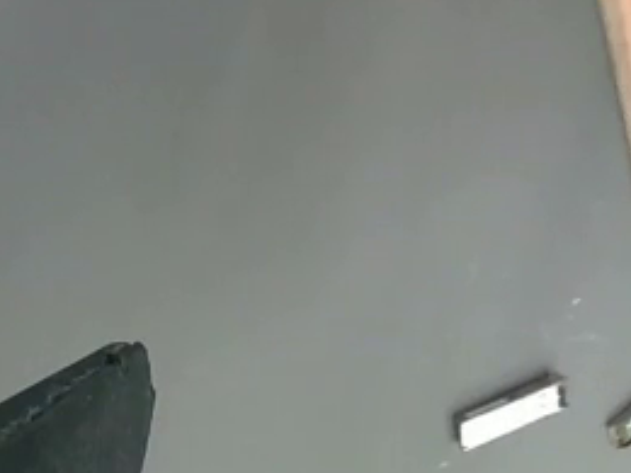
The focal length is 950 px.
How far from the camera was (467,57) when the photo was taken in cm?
36.0

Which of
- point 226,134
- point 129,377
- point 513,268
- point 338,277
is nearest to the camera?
point 129,377

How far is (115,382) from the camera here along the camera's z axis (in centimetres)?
13.7

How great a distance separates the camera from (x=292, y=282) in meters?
0.34

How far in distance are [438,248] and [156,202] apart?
114 millimetres

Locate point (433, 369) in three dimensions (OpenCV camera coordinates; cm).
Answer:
(4.8, 5.4, 37.9)

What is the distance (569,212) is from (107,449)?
0.984ft

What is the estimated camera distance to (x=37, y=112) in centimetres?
29.2

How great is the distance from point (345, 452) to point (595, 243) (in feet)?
0.47

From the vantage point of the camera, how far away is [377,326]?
0.36 meters

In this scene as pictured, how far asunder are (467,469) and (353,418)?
6.6cm

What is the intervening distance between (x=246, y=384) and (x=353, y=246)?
6.3 centimetres

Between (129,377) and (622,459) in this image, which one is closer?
(129,377)

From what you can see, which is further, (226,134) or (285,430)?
(285,430)

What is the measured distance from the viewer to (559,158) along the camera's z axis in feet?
1.28

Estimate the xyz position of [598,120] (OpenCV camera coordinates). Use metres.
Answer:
(0.121, -0.050, 0.397)

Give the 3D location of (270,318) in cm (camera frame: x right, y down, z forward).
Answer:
(-1.5, 2.9, 34.1)

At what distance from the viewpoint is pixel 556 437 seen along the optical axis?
1.375 feet

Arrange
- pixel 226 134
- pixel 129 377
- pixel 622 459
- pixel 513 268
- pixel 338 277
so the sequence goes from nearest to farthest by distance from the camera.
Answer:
1. pixel 129 377
2. pixel 226 134
3. pixel 338 277
4. pixel 513 268
5. pixel 622 459

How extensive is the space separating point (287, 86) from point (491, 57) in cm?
8.8

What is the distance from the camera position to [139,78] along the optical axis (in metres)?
0.30

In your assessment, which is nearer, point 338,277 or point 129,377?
point 129,377

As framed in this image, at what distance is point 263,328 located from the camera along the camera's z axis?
1.115 ft
